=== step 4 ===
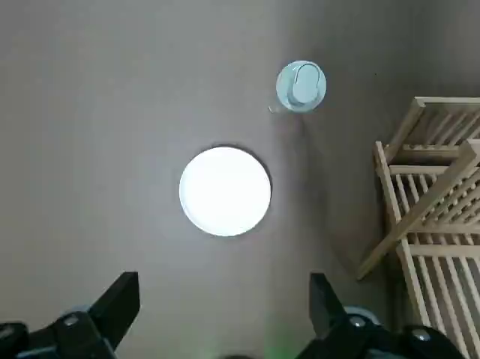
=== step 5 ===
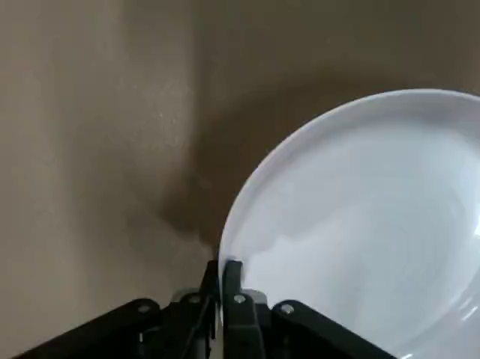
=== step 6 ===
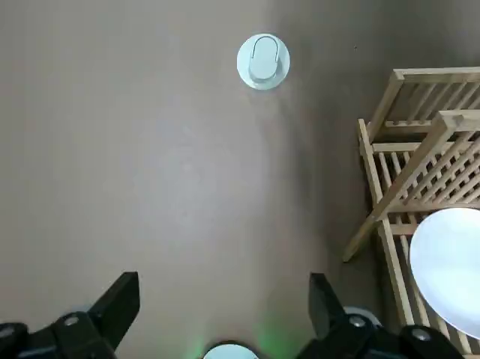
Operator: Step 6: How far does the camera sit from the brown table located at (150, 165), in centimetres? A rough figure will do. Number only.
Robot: 59
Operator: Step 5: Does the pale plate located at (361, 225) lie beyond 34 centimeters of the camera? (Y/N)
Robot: N.
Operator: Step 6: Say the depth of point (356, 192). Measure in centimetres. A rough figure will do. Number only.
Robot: 59
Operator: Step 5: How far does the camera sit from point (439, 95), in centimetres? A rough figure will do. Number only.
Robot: 12
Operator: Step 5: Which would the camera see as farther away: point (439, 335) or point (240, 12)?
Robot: point (439, 335)
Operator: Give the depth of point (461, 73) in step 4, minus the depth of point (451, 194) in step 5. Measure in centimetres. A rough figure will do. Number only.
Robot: 39
